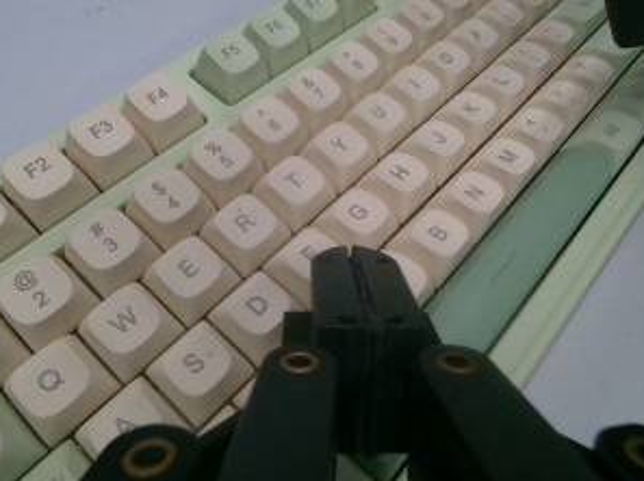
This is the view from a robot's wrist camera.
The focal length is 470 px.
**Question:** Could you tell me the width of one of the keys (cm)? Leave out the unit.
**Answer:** 1.7

